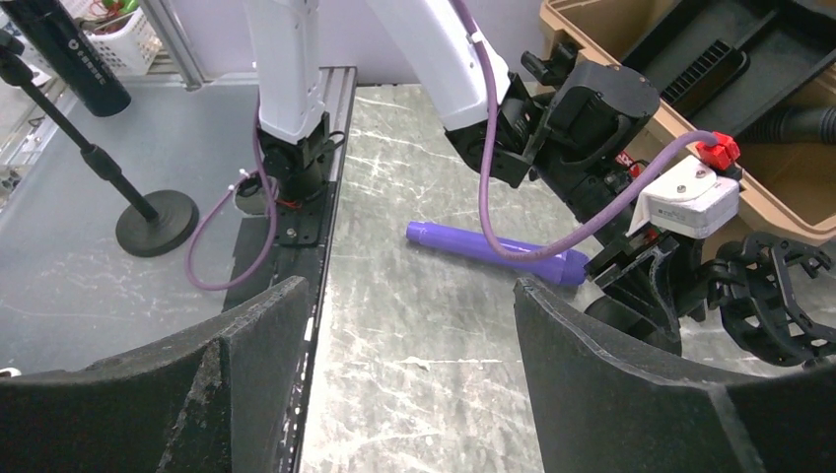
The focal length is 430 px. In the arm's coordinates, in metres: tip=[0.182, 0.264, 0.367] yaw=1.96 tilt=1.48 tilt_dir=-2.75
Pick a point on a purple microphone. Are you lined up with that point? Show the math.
Purple microphone: pixel (558, 270)
Spot straight below the gripper: (426, 450)
Offset right in the image ≈ 0.158 m
Offset up in the image ≈ 0.189 m
Image right, in the arm's axes = (cos(yaw), sin(yaw)) = (cos(1.96), sin(1.96)) = (-0.379, 0.925)
Image up, in the arm's axes = (-sin(yaw), cos(yaw)) = (-0.925, -0.379)
Move = offset right × image right + offset up × image up = 0.158 × (-0.379, 0.925) + 0.189 × (-0.925, -0.379) = (-0.235, 0.075) m
Goal = tip + move = (0.182, 0.264) + (-0.235, 0.075) = (-0.053, 0.339) m
Length of the move = √((-0.235)² + 0.075²) = 0.247 m
Lined up (within 0.02 m)? 0.247 ≥ 0.02, so no
